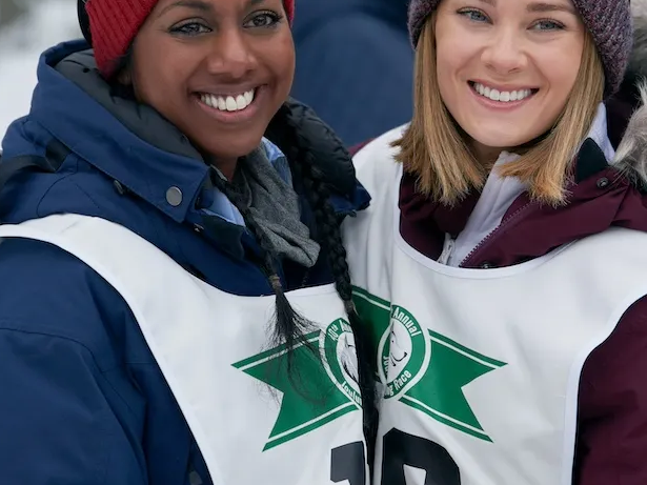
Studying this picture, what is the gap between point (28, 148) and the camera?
1666 millimetres

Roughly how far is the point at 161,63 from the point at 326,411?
0.58 metres

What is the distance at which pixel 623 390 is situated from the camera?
5.22 ft

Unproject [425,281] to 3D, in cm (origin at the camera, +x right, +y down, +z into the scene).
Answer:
(17, 6, 185)

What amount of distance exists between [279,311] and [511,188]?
46cm

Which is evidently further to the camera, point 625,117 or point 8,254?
point 625,117

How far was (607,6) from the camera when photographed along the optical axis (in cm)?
177

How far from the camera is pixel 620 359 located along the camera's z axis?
5.29ft

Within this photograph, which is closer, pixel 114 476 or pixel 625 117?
pixel 114 476

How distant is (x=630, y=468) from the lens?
158 centimetres

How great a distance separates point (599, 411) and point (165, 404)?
63 cm

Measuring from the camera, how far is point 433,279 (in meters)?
1.83

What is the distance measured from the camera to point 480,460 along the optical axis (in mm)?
1736

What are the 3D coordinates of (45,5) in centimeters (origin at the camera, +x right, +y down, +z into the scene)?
(-460, -395, 1908)

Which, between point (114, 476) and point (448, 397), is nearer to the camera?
point (114, 476)

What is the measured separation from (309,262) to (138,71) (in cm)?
39

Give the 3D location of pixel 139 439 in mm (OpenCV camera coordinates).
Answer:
(-247, 265, 1553)

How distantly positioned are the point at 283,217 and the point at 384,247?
0.67ft

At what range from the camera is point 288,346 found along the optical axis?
1694mm

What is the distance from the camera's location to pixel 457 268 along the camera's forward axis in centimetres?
180

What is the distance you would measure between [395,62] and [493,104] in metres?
1.79
